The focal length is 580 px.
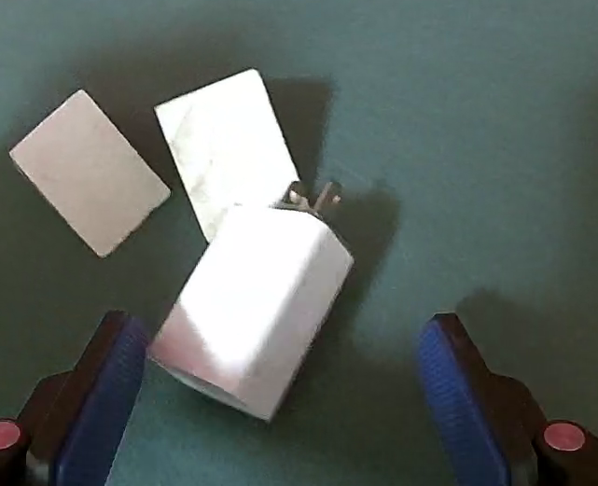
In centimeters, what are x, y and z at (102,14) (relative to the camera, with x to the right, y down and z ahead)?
(-8.8, -10.0, 23.1)

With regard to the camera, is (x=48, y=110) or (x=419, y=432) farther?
(x=48, y=110)

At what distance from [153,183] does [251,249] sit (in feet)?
0.178

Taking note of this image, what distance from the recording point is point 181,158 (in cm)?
14.9

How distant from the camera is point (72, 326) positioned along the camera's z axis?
0.150 m

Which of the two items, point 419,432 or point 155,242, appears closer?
point 419,432

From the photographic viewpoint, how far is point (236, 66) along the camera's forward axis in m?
0.195

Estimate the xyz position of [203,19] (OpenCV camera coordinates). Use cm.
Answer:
(-3.8, -8.9, 21.5)

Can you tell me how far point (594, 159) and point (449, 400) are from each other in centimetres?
9.5

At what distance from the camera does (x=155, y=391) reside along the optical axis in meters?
0.137

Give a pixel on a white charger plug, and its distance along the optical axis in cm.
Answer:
(254, 320), 11.5 cm

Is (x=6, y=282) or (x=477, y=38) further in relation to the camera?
(x=477, y=38)

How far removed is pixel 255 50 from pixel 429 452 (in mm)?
147

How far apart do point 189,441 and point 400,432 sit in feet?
0.159

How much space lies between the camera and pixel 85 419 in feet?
0.278

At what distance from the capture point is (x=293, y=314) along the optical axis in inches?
4.68

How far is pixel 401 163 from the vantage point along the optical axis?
162 millimetres

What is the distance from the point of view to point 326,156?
16.7 centimetres
